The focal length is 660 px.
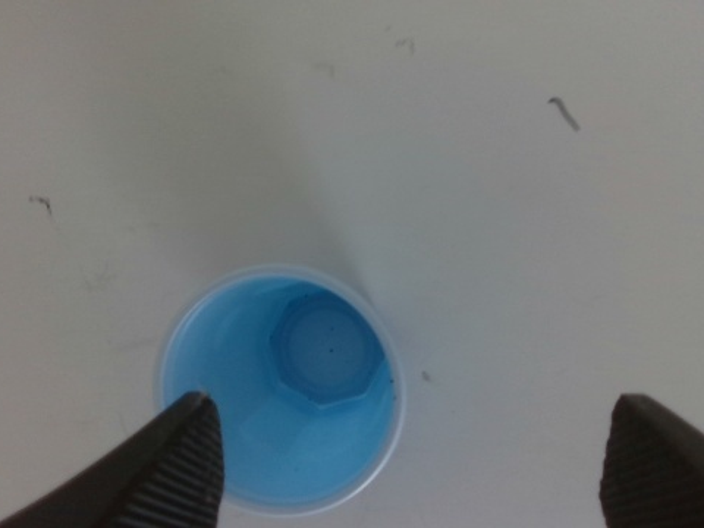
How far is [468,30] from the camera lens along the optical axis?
0.258 metres

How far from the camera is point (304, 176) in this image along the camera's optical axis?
0.886ft

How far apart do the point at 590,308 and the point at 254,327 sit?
13.0 centimetres

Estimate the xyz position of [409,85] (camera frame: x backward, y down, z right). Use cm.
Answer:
(-26.3, -7.1, 2.3)

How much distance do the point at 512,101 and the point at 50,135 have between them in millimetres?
192

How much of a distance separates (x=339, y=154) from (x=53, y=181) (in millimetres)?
123

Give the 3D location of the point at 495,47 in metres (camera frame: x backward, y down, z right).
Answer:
(-0.257, -0.084, 0.056)

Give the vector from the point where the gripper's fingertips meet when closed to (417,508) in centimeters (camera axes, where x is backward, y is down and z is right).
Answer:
(-15.0, 6.8, 1.5)

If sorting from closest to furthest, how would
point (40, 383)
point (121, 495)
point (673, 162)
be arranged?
point (121, 495) < point (673, 162) < point (40, 383)

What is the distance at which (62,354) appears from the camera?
289mm

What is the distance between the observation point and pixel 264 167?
272 millimetres

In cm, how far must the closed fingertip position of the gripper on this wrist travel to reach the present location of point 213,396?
11.3

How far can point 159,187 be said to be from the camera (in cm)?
28.0

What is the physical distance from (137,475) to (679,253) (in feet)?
0.737

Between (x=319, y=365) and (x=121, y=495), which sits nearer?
(x=121, y=495)

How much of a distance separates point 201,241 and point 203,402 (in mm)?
174

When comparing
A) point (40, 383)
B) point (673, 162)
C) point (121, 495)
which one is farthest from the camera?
point (40, 383)

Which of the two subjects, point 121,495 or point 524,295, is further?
point 524,295

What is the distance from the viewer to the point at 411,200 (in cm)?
26.4

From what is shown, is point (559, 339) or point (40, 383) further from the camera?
point (40, 383)

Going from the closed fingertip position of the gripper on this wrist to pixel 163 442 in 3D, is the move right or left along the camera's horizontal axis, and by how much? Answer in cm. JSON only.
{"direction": "left", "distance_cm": 3.8}

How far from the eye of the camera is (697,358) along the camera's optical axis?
0.818 feet

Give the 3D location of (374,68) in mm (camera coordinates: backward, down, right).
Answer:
(-265, -78, 9)

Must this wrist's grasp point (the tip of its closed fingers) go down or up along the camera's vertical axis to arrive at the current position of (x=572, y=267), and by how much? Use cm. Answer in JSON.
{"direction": "up", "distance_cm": 3.0}

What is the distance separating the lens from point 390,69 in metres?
0.264

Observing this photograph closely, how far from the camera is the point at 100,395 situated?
28.7cm

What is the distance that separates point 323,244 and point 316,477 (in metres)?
0.096
